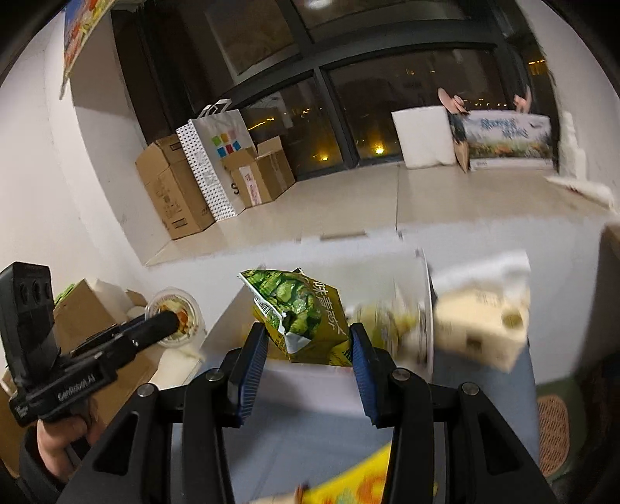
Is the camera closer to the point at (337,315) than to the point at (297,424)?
Yes.
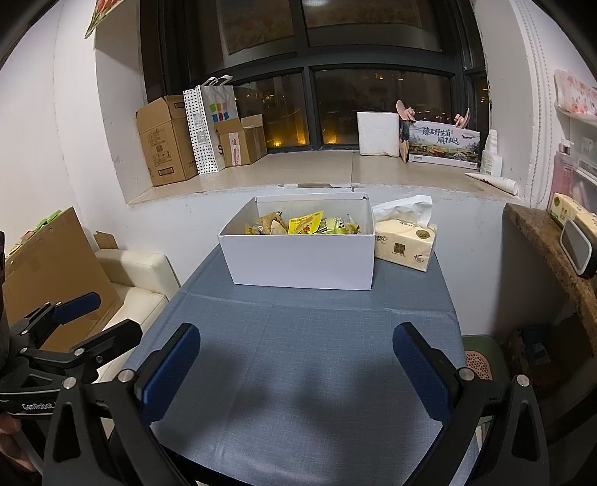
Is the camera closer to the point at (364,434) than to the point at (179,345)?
No.
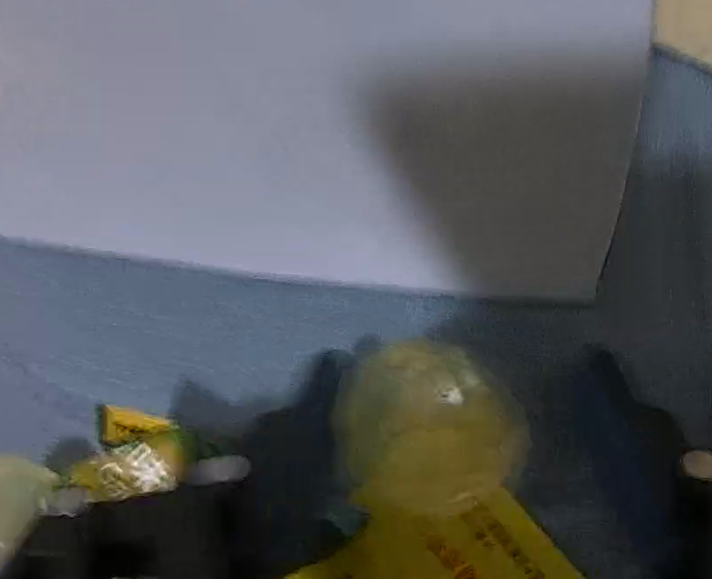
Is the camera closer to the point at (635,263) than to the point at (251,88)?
No.
